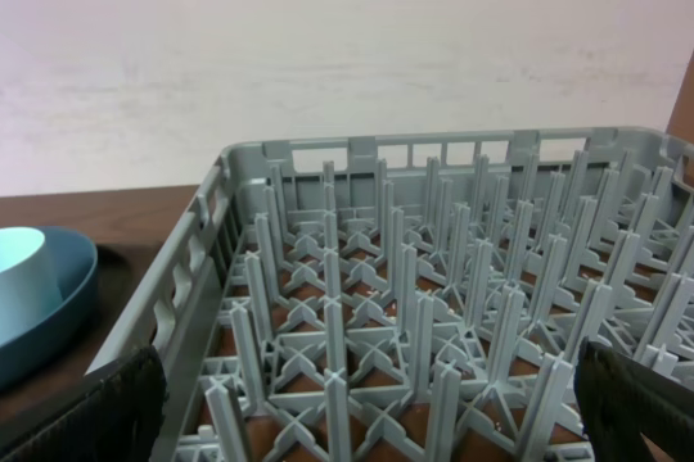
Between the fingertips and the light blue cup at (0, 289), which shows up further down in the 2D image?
the fingertips

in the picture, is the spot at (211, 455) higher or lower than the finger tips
lower

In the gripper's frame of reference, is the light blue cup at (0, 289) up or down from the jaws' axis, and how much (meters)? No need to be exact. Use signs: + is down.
0.08

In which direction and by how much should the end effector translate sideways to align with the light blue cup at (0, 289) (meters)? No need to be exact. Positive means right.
-0.24

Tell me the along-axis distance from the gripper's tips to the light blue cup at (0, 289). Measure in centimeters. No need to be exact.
16

